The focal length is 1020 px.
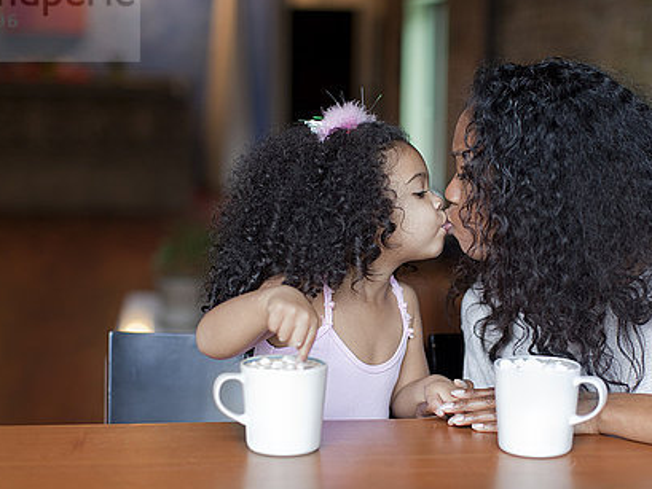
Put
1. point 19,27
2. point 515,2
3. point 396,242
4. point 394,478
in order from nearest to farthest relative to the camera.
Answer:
point 394,478 → point 396,242 → point 19,27 → point 515,2

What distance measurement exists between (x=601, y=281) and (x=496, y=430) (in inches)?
10.9

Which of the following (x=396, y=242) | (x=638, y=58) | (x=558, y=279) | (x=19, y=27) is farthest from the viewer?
(x=638, y=58)

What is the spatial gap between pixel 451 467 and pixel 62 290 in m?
4.78

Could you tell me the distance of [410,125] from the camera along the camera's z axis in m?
8.65

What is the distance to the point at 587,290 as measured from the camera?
1.38 m

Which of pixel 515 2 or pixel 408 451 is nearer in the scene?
pixel 408 451

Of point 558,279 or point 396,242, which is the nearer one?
point 558,279

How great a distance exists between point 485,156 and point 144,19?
2639 millimetres

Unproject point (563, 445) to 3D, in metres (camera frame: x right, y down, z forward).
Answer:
(0.27, 0.23, 1.13)

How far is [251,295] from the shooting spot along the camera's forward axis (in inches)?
52.2

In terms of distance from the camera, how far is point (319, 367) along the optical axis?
1.13 meters

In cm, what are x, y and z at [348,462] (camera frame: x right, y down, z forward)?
(2, 24, 112)

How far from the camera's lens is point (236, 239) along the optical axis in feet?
5.39

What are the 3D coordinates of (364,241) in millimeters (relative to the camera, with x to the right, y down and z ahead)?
(62, -5, 1630)

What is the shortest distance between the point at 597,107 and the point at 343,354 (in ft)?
1.91

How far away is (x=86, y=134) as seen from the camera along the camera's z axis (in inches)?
317

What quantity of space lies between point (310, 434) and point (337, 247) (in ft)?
1.71

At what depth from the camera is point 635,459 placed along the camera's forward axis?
112 cm

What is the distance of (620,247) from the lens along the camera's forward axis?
1.38 meters

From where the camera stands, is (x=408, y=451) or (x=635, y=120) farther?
(x=635, y=120)

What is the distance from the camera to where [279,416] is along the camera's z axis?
3.66ft

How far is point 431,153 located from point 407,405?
260 inches
